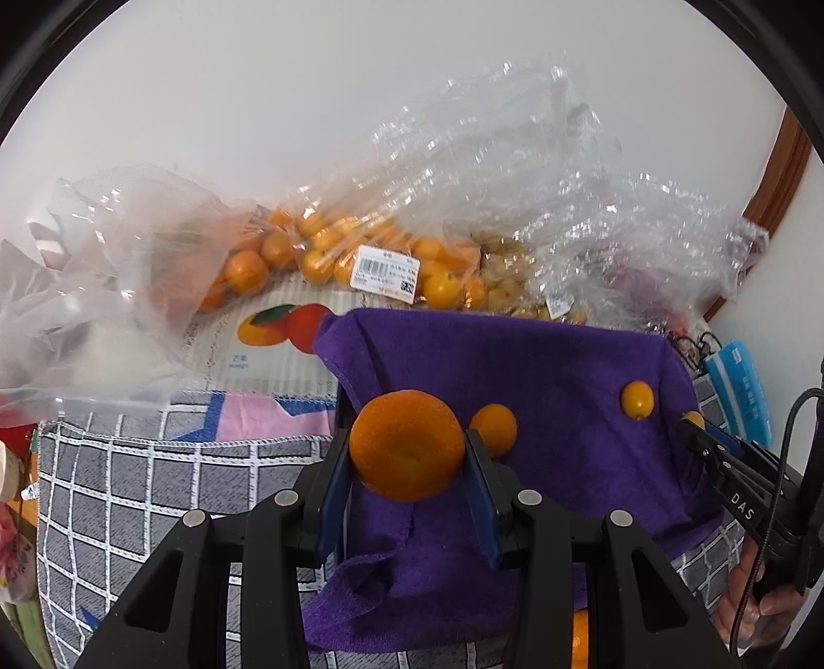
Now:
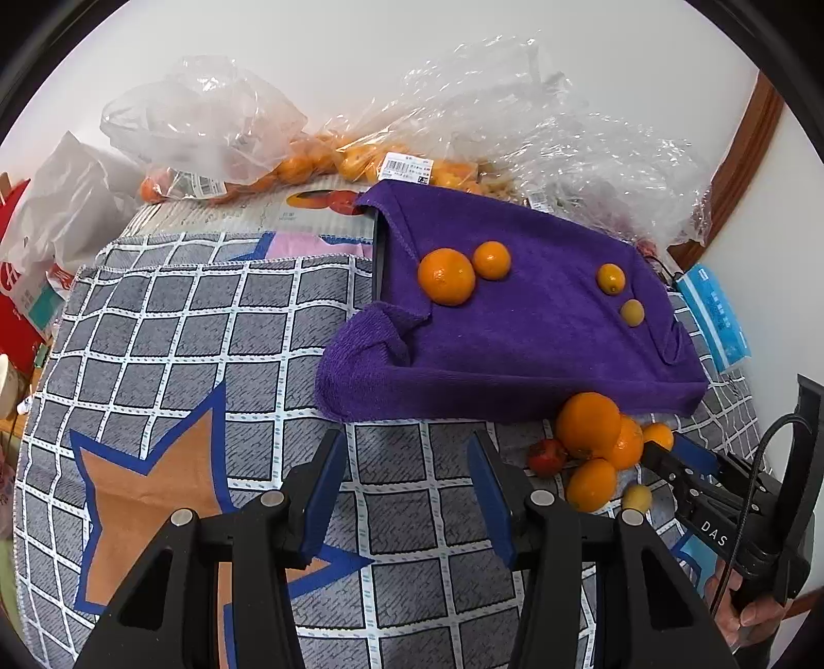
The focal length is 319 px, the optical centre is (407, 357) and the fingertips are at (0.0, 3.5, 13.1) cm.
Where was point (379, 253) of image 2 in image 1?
[344, 446]
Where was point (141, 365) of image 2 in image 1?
[123, 559]
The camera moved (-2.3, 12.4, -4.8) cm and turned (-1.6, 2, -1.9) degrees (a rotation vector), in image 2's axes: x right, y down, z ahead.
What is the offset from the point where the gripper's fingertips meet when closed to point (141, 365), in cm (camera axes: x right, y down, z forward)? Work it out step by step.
In image 1: (123, 559)
Lens distortion: too large to triangulate
Estimated depth ~ 15.8 cm
Right of the camera ~ -17.8 cm
Down from the camera ~ 0.5 cm
From the fingertips = (right, down, depth) - fingertips = (-17.8, 0.5, 15.8) - (0.0, 3.5, 13.1) = (-17.8, -3.0, 2.7) cm
Would the fingertips close on that exact spot? no
